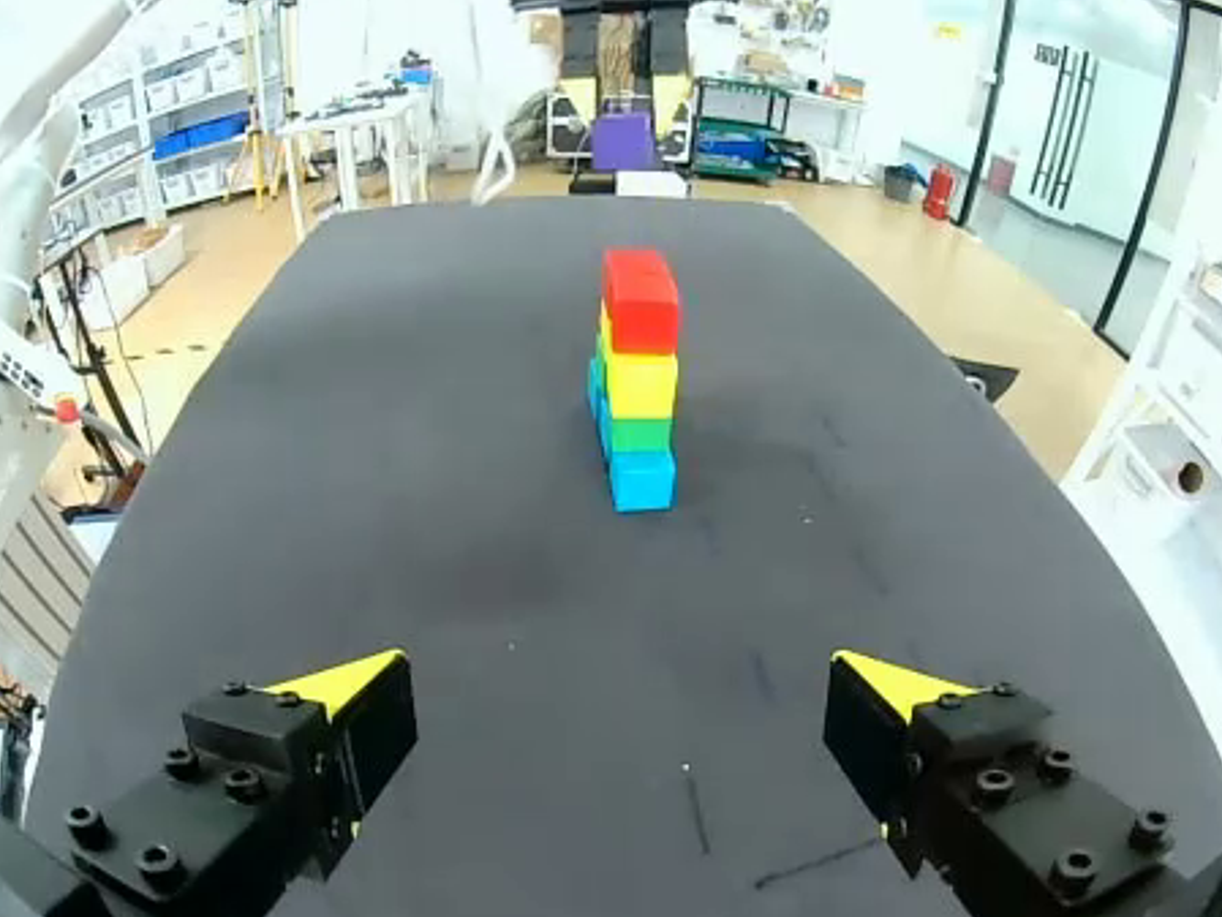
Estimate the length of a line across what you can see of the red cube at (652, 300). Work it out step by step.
Actual size ≈ 3.4 cm
Edges: (605, 300), (679, 300)
Apparent size = 679 - 605 = 74 px
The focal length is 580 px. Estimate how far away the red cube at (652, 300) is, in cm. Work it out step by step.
Distance = focal length * actual size / apparent size = 580 * 3.4 / 74 = 26.6 cm
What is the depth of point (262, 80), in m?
2.788
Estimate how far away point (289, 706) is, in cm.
6.8
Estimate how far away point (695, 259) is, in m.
0.595
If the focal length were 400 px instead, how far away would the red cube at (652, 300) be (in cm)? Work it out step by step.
Distance = focal length * actual size / apparent size = 400 * 3.4 / 74 = 18.4 cm
